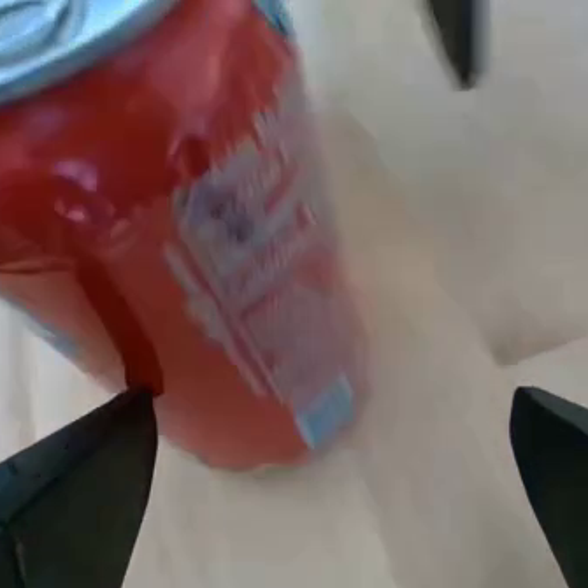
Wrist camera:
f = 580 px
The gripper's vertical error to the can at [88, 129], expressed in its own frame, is 5.3 cm up.
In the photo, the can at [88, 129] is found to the left of the gripper.
